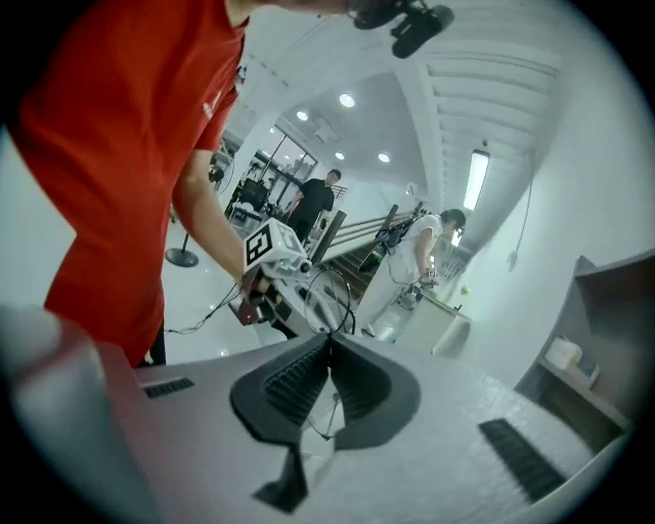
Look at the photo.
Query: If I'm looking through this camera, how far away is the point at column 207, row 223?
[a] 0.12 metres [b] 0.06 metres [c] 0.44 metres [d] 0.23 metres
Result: d
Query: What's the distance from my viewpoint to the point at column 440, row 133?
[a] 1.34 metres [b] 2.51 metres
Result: a
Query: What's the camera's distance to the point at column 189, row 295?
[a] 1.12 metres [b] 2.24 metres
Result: a
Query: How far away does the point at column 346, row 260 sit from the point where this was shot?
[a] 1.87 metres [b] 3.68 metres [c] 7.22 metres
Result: b
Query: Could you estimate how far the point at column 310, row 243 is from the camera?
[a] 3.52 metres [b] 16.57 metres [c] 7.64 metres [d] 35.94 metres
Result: a
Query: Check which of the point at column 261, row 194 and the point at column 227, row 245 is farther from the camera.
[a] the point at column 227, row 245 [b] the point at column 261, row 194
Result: b
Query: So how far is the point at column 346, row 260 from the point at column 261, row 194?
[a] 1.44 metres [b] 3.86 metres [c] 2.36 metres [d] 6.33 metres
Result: c
